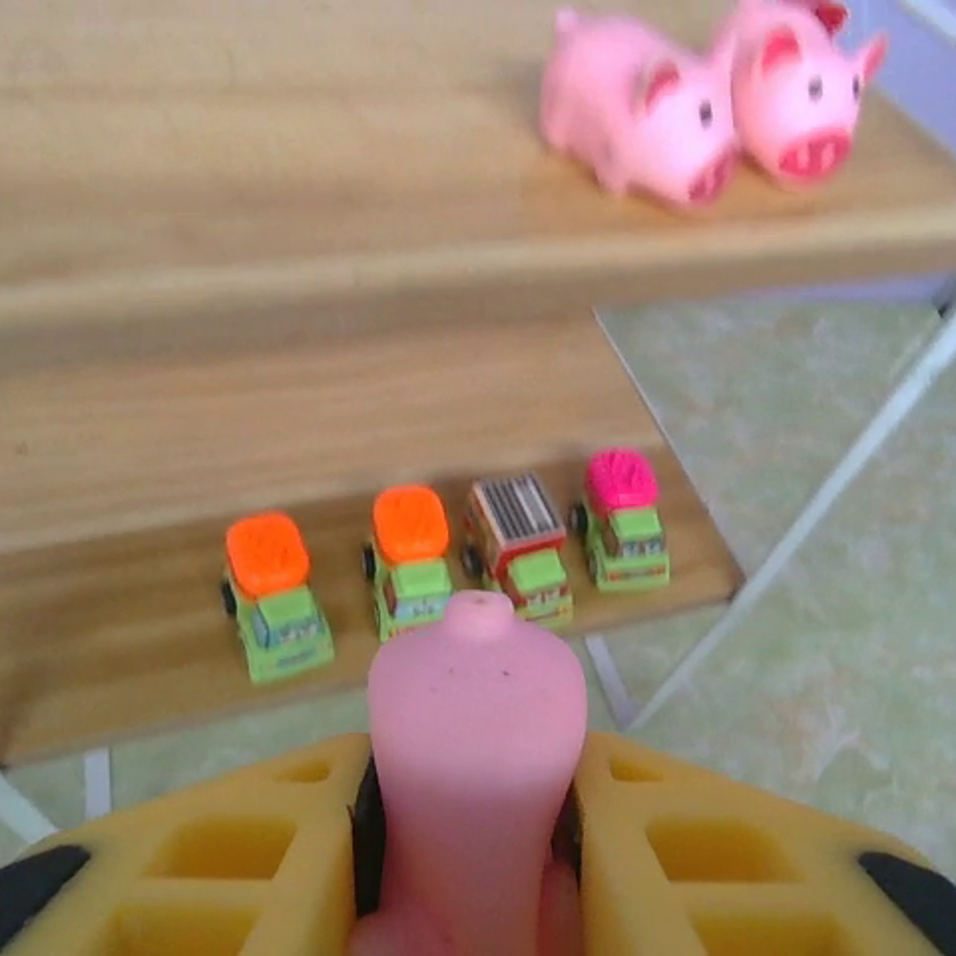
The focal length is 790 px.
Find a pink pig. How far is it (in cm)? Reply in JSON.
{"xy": [634, 104], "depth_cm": 15.4}
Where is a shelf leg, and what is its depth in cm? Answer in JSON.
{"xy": [945, 353], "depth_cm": 21.4}
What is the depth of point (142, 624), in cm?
27.8
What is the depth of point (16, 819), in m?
0.273
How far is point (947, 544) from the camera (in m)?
0.564
